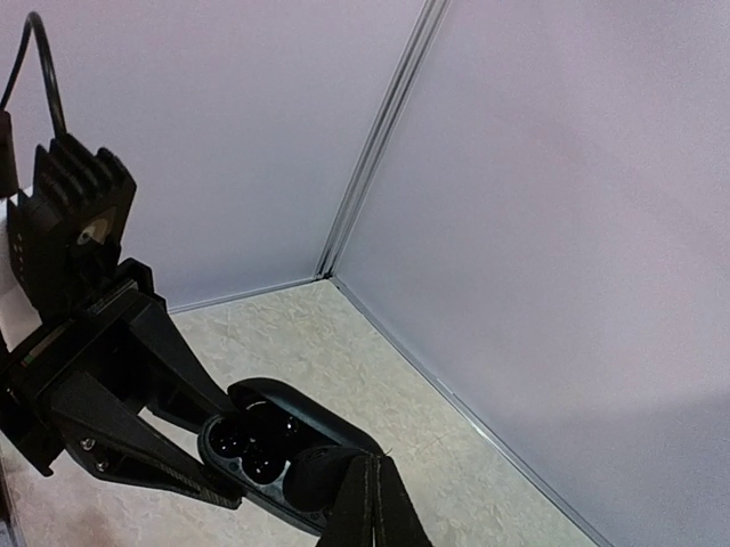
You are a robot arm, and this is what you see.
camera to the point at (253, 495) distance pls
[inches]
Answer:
4.5 inches
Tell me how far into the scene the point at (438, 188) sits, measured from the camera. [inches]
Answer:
27.4 inches
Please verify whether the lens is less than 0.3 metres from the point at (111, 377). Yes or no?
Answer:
yes
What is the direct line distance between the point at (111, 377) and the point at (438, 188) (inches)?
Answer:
25.2 inches
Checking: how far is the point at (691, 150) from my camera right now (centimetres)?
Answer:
39.0 centimetres
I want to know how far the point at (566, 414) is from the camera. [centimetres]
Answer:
57.7 centimetres
